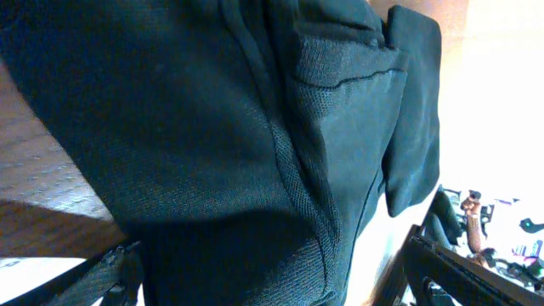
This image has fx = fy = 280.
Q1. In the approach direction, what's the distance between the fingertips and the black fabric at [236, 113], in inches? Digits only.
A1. 1.1

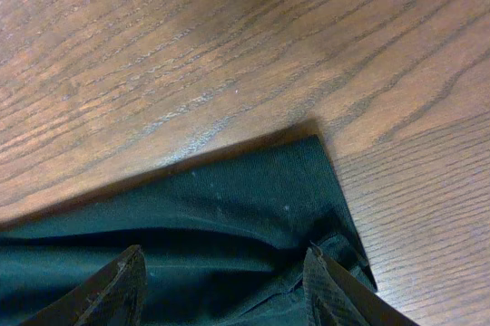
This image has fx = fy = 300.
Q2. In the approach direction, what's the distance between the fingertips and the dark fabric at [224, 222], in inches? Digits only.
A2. 3.6

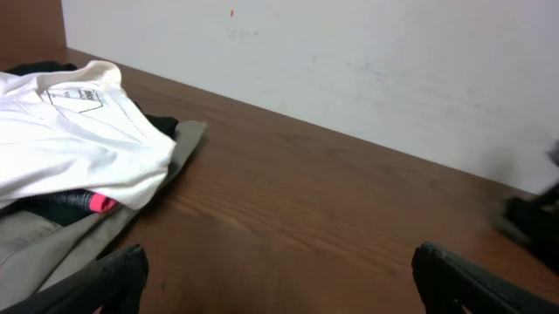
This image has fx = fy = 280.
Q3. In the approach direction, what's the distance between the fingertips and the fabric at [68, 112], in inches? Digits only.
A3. 6.9

